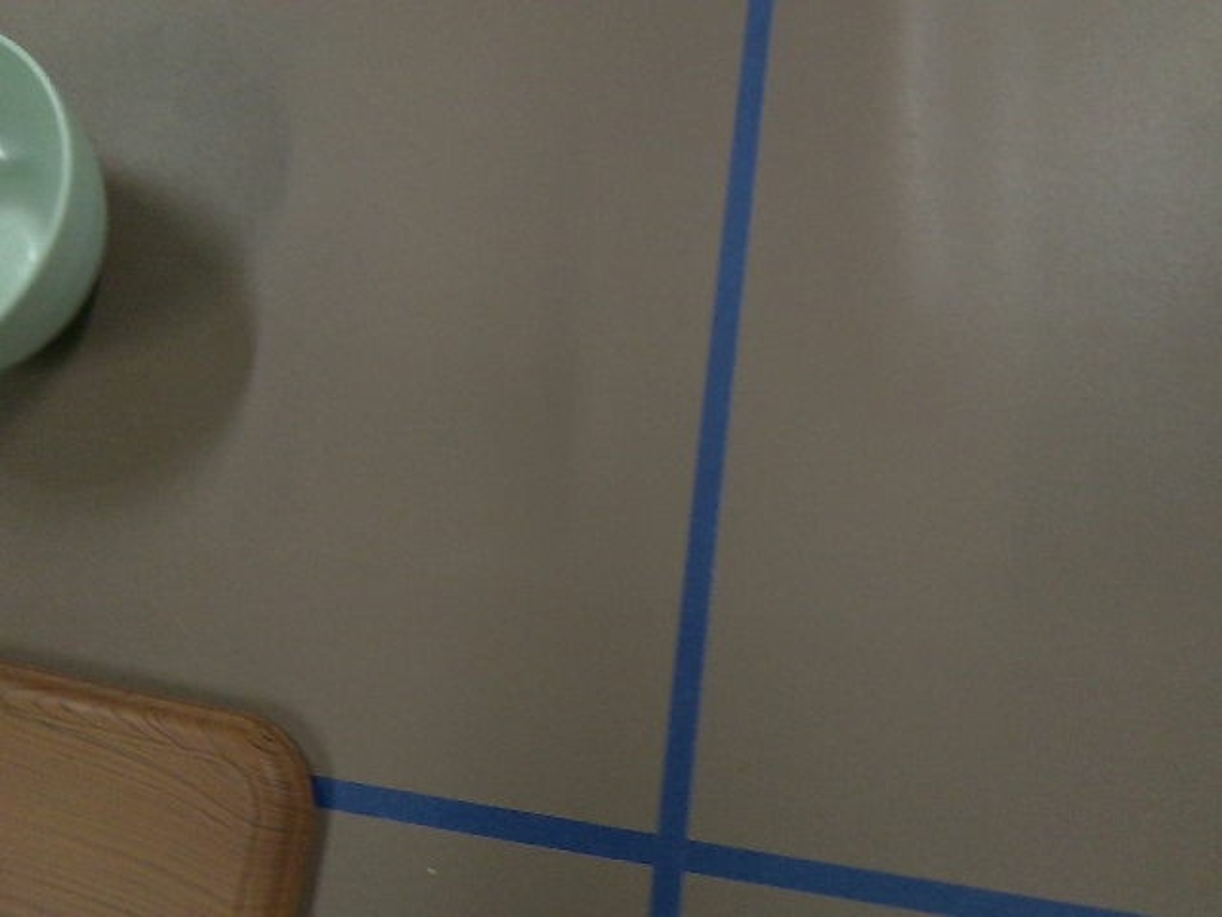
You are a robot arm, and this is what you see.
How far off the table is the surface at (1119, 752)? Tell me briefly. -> Relative to the table, the height of the surface at (1119, 752) is 0.0 cm.
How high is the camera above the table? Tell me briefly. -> The lens's height over the table is 31.7 cm.
